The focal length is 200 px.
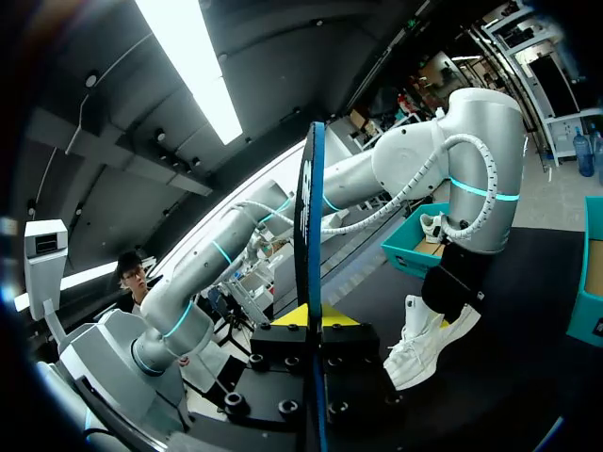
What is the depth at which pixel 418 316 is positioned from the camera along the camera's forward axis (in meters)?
0.296

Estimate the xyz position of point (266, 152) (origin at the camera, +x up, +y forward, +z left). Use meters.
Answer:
(2.056, 4.709, 1.299)

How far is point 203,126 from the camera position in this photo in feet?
8.540

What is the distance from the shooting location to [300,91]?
12.240 ft

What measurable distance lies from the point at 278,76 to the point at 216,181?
3018mm

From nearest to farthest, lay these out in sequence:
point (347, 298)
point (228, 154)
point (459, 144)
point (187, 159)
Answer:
point (459, 144) → point (347, 298) → point (187, 159) → point (228, 154)

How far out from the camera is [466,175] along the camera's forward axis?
165 millimetres

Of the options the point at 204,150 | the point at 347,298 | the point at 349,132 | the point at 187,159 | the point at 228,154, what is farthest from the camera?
the point at 349,132

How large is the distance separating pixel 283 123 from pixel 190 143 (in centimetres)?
269.8

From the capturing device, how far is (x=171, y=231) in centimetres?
435.2

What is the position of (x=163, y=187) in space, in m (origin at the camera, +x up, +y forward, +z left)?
(0.950, 3.272, 3.314)

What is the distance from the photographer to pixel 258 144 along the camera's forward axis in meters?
4.646

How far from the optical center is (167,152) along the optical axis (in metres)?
2.395

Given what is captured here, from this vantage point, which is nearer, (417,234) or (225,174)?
(417,234)

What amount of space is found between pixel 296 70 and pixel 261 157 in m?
2.441

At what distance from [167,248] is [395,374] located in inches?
232.46

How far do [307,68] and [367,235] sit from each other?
361.5cm

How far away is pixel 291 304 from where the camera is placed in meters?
1.323

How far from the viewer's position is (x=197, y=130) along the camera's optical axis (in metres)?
2.579

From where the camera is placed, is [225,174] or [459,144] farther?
[225,174]

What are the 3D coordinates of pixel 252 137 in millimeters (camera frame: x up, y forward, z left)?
(2396, 4416, 1630)

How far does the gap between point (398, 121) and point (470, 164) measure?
3765mm

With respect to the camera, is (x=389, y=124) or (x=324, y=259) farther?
(x=389, y=124)
